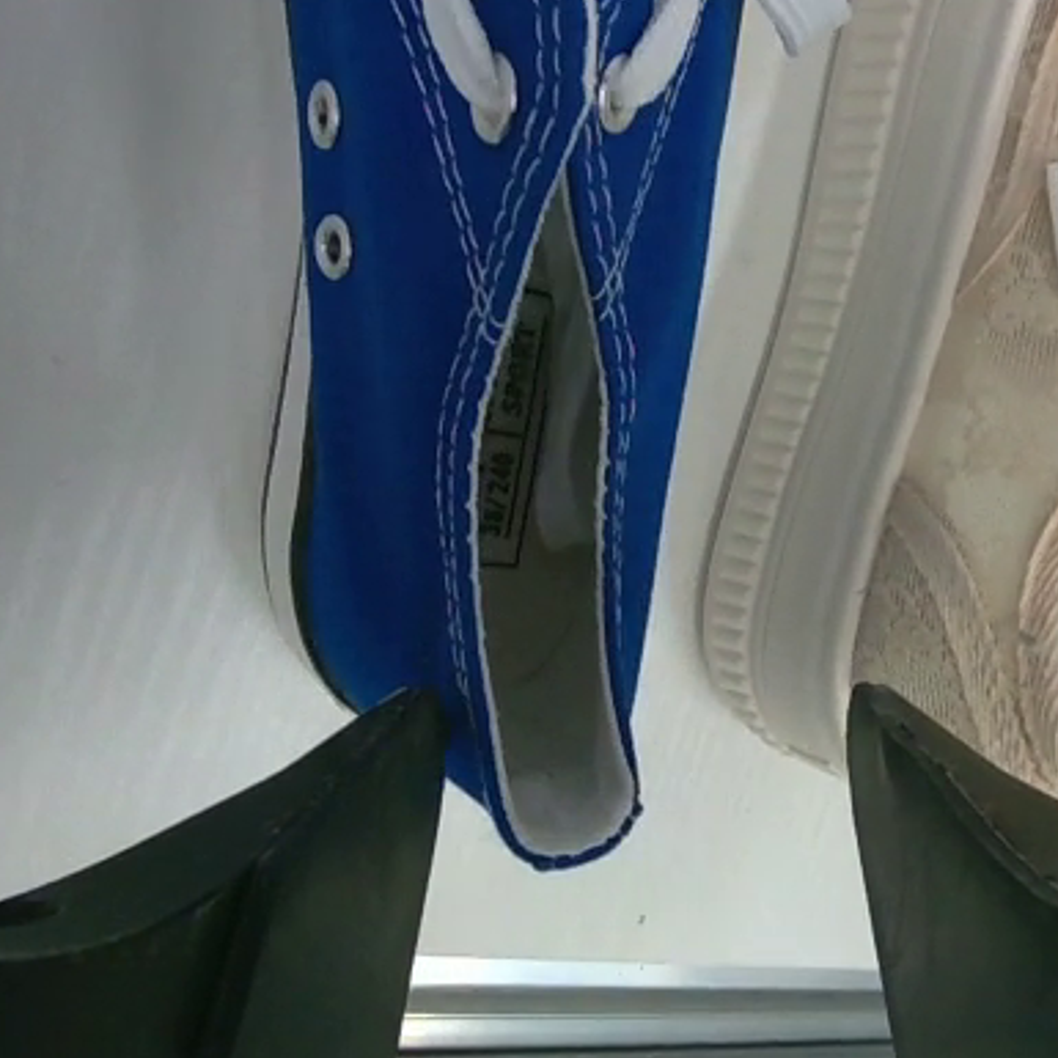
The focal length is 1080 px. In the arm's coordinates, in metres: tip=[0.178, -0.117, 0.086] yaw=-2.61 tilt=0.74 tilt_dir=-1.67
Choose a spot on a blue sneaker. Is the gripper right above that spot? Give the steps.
Blue sneaker: pixel (515, 81)
Where the gripper would land: (601, 683)
Error right in the picture ≈ -0.018 m
Error up in the picture ≈ 0.079 m
Picture right, in the arm's axes = (cos(yaw), sin(yaw)) = (cos(-2.61), sin(-2.61)) = (-0.862, -0.507)
Picture up, in the arm's axes = (-sin(yaw), cos(yaw)) = (0.507, -0.862)
Move = error right * picture right + error up * picture up = -0.018 * (-0.862, -0.507) + 0.079 * (0.507, -0.862) = (0.056, -0.059) m
Goal = tip + move = (0.178, -0.117) + (0.056, -0.059) = (0.234, -0.176) m
Length of the move = sqrt(0.056^2 + (-0.059)^2) = 0.081 m
Lined up (within 0.02 m)? 0.081 >= 0.02, so no
